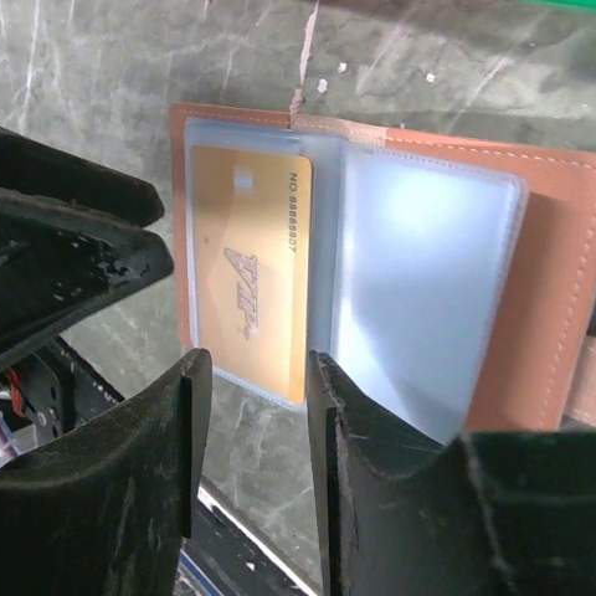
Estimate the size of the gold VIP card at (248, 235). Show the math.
True size: about 8.5 cm
Edges: (243, 380), (251, 151)
Apparent size = sqrt((251 - 243)^2 + (380 - 151)^2) = 229 px
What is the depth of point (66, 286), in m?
0.14
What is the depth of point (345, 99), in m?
0.16
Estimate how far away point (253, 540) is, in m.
0.26
